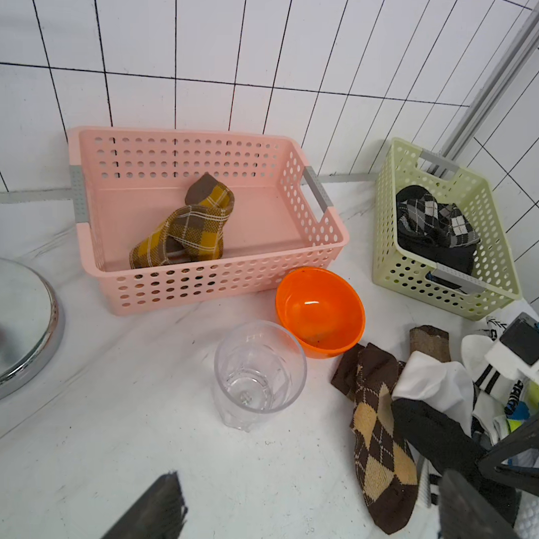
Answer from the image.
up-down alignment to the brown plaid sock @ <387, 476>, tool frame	23.4 cm down
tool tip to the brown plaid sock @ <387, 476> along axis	17.6 cm
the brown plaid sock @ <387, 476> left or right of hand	Right
